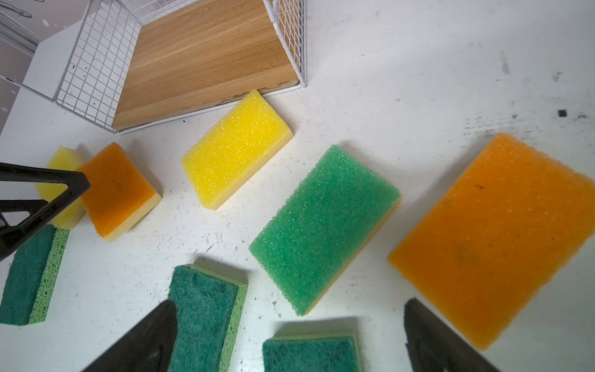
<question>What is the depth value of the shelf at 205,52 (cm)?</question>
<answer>30.5</answer>
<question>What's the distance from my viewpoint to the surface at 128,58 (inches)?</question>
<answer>15.6</answer>
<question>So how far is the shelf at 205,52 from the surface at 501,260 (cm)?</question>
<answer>36.5</answer>
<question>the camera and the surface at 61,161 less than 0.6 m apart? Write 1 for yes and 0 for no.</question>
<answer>1</answer>
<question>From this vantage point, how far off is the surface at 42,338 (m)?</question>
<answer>0.283</answer>
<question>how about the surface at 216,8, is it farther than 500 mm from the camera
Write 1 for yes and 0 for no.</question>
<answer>0</answer>
